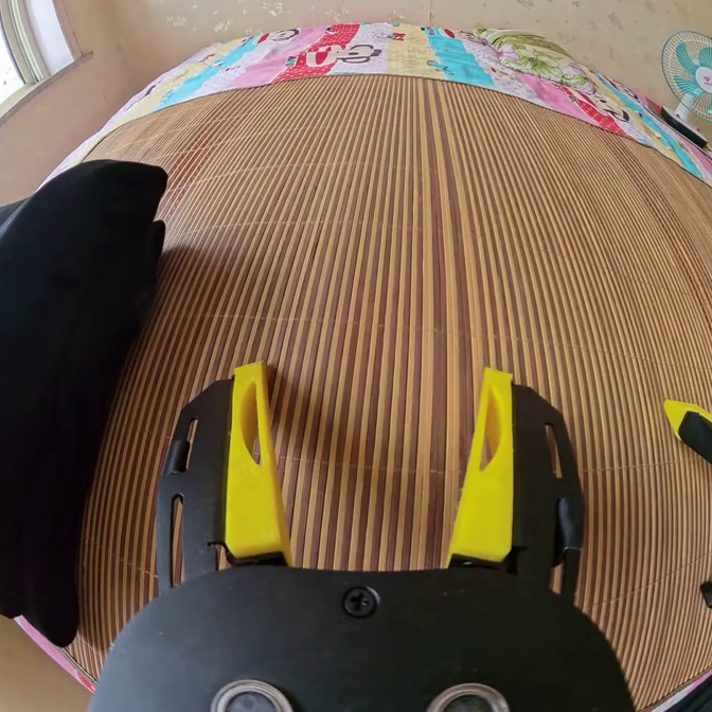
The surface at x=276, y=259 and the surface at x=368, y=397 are 11.2 centimeters apart.
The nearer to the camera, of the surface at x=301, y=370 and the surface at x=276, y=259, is the surface at x=301, y=370.
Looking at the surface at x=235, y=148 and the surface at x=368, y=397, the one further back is the surface at x=235, y=148.
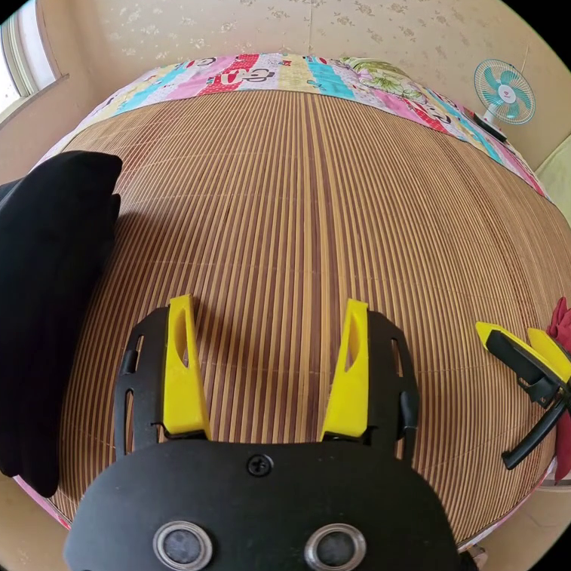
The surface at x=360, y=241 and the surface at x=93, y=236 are 24.4 centimeters apart.
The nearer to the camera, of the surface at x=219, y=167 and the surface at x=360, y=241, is the surface at x=360, y=241.
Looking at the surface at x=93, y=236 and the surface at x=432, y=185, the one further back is the surface at x=432, y=185.
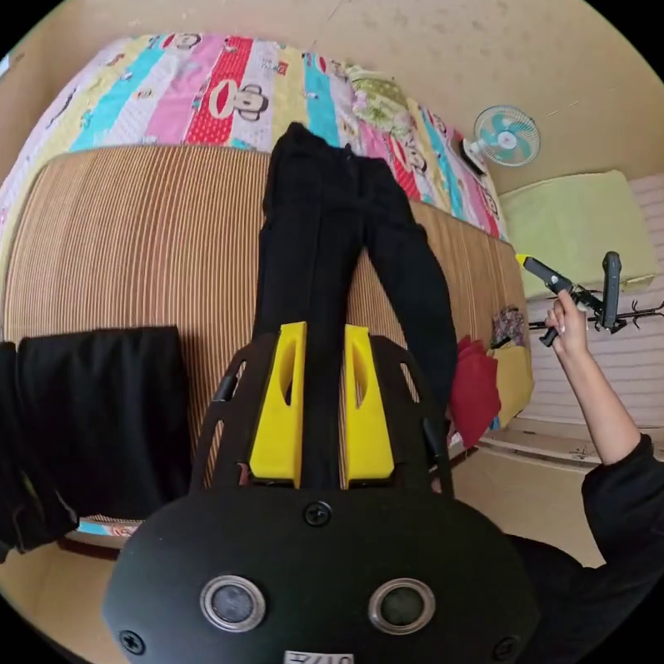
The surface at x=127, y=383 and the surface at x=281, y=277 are 28.9 centimeters apart.
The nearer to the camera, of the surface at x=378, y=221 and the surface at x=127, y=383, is the surface at x=127, y=383.
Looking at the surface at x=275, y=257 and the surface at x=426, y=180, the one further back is the surface at x=426, y=180.
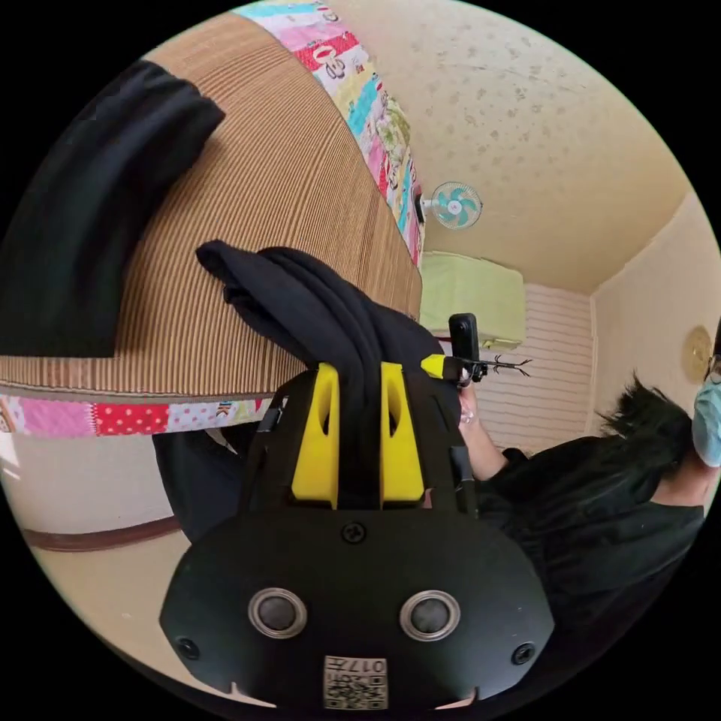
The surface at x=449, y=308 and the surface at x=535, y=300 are 131.5 centimeters apart.
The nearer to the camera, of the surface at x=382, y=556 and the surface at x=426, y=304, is the surface at x=382, y=556.
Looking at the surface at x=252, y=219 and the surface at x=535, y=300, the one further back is the surface at x=535, y=300.
